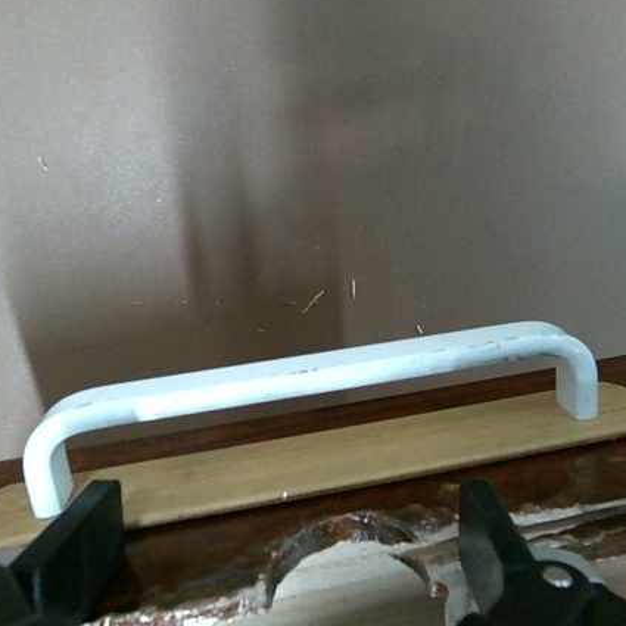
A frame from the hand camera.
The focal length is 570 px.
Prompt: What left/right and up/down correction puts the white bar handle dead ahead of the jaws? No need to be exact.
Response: 0 cm right / 4 cm up.

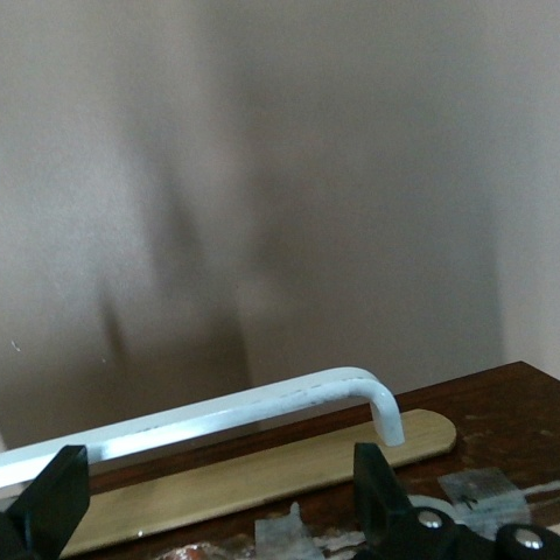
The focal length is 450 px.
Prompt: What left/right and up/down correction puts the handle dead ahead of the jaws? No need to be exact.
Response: 7 cm left / 0 cm down.

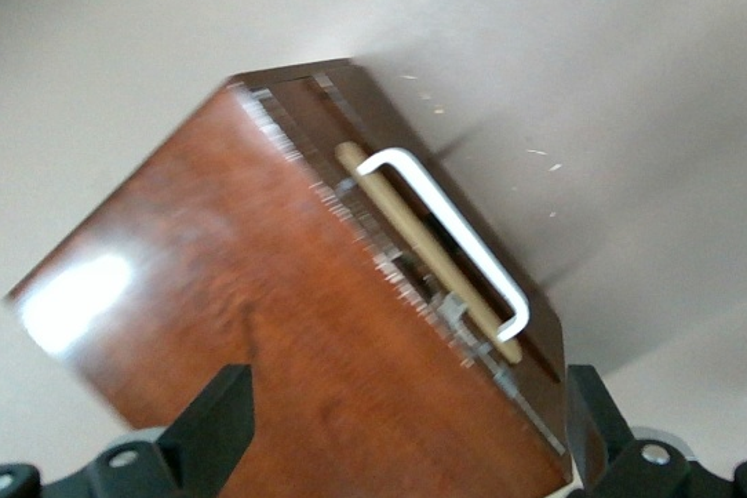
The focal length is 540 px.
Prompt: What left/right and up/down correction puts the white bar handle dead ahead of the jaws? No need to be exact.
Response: 2 cm left / 6 cm up.

